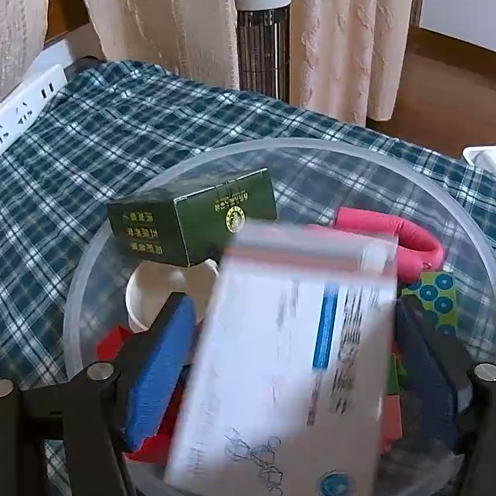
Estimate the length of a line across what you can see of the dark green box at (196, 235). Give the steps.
Real span ≈ 3.1 cm
Edges: (188, 192), (202, 261)
Span in the image = sqrt((202 - 188)^2 + (261 - 192)^2) = 70 px
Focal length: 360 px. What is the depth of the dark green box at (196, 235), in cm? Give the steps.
Distance from the camera = focal length * real span / span in the image = 360 * 3.1 / 70 = 15.9 cm
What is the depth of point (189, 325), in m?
0.11
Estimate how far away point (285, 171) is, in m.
0.26
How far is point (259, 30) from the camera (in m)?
0.56
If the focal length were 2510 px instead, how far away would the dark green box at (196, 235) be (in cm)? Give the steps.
Distance from the camera = focal length * real span / span in the image = 2510 * 3.1 / 70 = 111.2 cm
